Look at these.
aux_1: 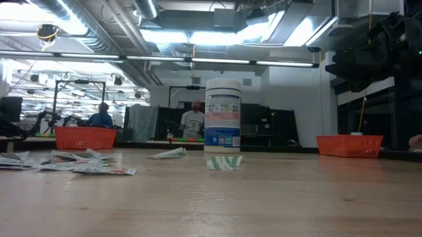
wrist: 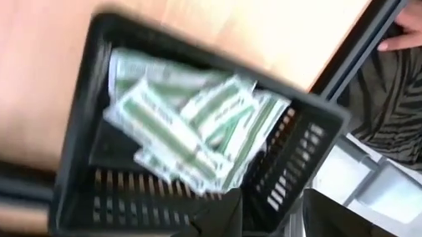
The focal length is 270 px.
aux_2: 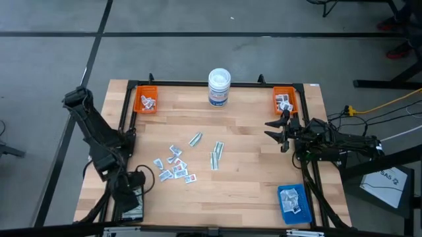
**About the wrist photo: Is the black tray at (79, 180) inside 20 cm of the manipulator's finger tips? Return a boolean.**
true

